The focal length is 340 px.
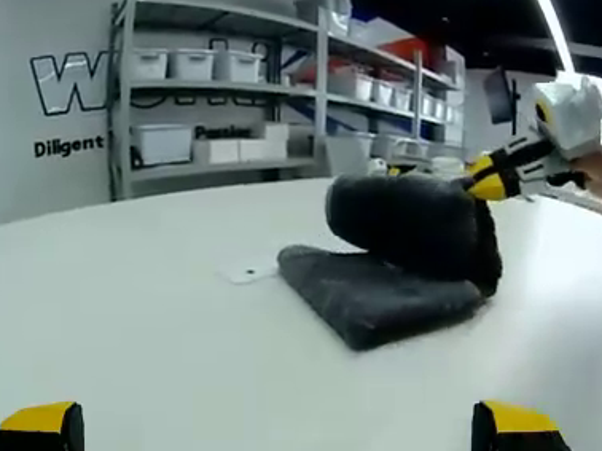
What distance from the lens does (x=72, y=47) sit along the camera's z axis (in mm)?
1782

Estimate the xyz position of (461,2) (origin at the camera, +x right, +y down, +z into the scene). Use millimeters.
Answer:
(1924, -2681, 3033)

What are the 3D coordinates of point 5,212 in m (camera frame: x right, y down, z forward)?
(-2.026, -0.157, 1.678)

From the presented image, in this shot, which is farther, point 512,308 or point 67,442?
point 512,308

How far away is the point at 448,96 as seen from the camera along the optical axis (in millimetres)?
4488

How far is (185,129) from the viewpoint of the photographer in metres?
2.198

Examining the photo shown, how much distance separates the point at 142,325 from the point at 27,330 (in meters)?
0.129

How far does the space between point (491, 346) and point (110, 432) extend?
327mm

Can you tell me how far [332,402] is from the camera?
0.689 feet

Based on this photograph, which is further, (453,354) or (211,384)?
(453,354)

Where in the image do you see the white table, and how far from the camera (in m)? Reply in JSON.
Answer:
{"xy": [238, 407], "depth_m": 0.200}

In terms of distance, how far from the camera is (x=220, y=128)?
2772 millimetres

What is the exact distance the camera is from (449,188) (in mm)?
358

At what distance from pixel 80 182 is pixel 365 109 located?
2918 millimetres

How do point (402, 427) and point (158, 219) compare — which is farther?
point (158, 219)

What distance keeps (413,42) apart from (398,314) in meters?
5.095

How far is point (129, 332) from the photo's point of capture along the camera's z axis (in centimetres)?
27.1

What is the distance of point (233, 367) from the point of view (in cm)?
24.1
